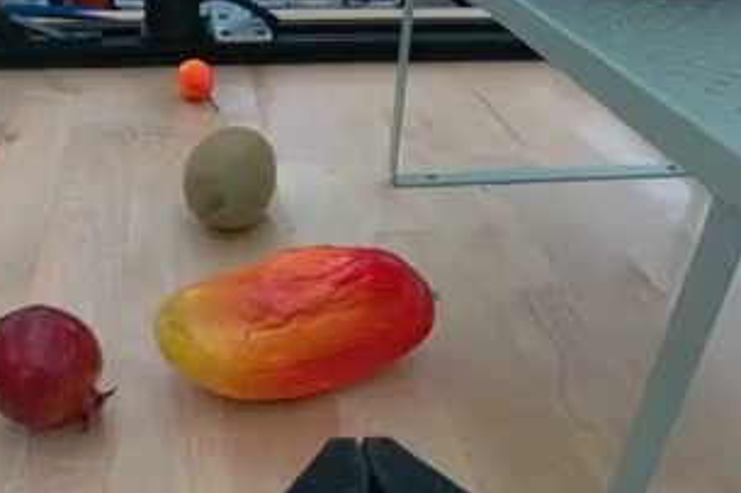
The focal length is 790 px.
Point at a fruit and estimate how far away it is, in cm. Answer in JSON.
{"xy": [280, 331], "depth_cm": 31.7}
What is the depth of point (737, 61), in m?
0.24
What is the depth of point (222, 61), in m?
0.71
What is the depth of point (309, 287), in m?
0.33
